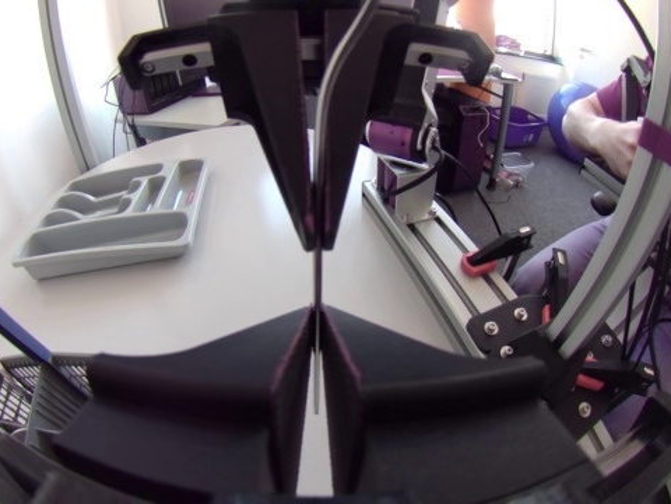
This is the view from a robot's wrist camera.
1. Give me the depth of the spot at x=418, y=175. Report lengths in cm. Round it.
38 centimetres.
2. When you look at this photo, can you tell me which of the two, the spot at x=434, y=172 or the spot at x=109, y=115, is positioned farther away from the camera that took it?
The spot at x=109, y=115.
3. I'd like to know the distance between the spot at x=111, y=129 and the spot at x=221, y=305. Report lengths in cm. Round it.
142 centimetres.
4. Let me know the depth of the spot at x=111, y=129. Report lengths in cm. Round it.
118 centimetres.
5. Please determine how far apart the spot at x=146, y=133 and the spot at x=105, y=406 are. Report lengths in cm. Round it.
146 centimetres.
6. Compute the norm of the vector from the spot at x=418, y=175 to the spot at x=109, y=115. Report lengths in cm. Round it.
157 centimetres.
